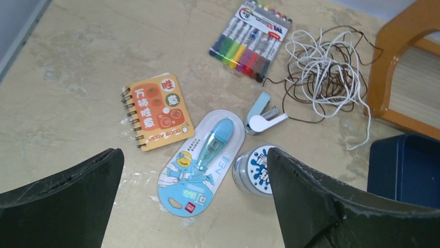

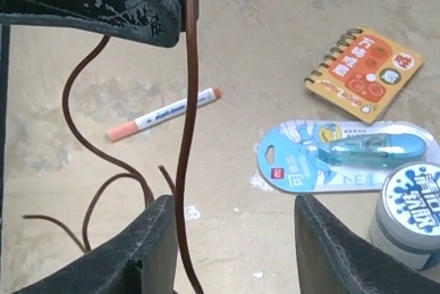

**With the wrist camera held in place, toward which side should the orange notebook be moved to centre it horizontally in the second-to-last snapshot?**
right

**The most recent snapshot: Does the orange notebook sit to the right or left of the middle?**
right

